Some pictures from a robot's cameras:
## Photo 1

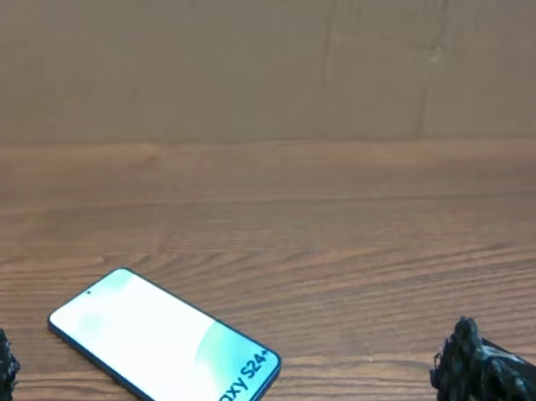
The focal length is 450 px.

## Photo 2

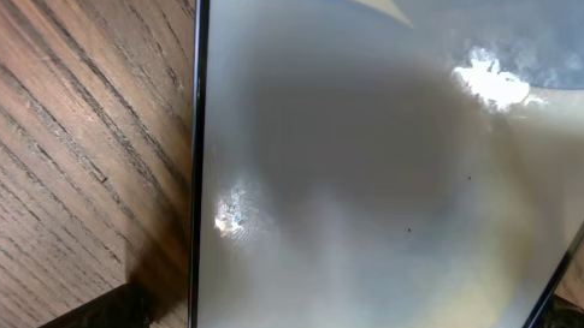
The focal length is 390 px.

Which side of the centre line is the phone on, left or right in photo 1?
Left.

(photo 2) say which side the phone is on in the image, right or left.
Right.

